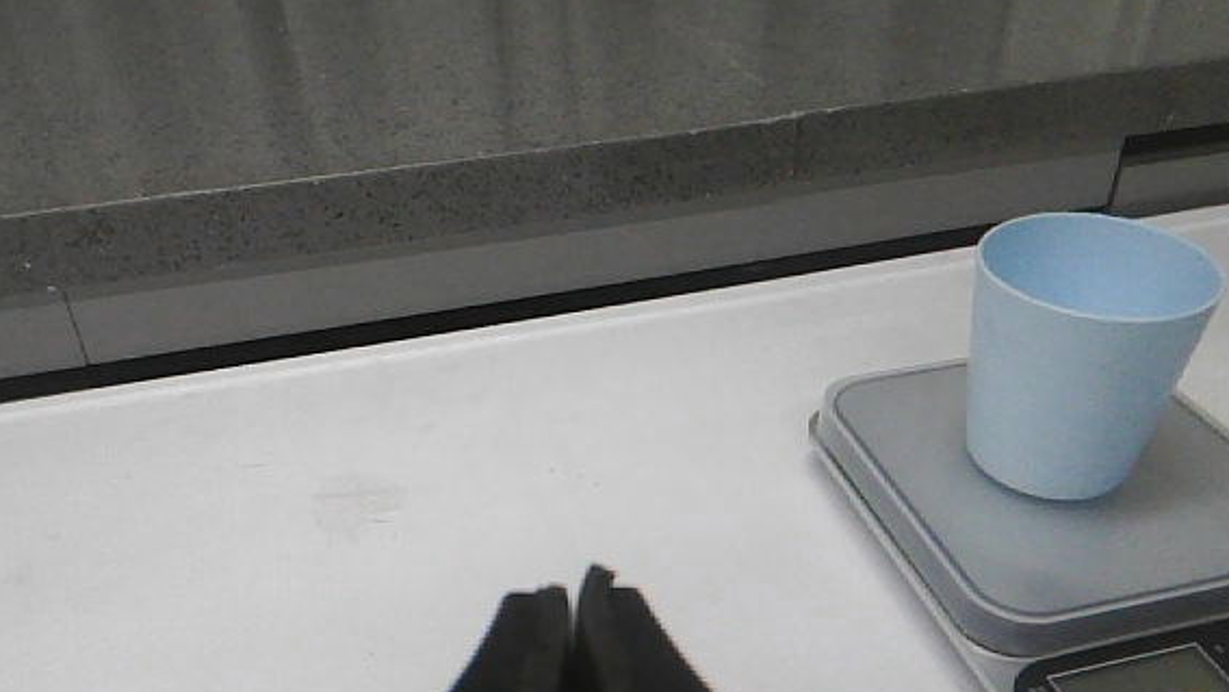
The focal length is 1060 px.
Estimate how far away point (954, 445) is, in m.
0.418
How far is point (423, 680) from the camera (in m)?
0.376
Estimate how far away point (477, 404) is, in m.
0.518
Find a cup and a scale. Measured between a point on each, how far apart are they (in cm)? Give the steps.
Cup: pixel (1052, 391), depth ≈ 35.8 cm
Scale: pixel (1104, 614), depth ≈ 34.8 cm
Gap in the image plane ≈ 7.4 cm
Depth gap = 35.8 - 34.8 = 1.0 cm
Distance = √(gap in the image plane² + depth gap²) = √(7.4² + 1.0²) = 7.5 cm
